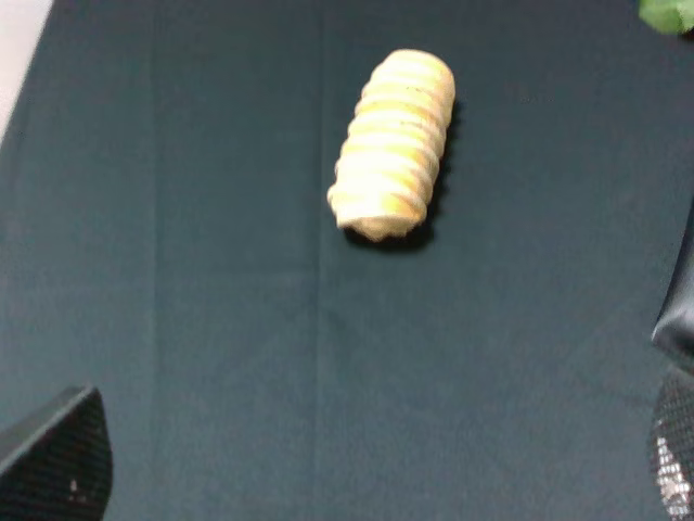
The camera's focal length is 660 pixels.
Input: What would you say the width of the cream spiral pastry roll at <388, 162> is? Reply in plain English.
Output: Measured across, the cream spiral pastry roll at <388, 162> comes to 6.3 cm.
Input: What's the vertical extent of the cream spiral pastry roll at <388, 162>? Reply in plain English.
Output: The cream spiral pastry roll at <388, 162> rises 4.5 cm from the table.
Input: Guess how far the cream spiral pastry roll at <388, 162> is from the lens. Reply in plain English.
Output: The distance from the camera to the cream spiral pastry roll at <388, 162> is 40.0 cm.
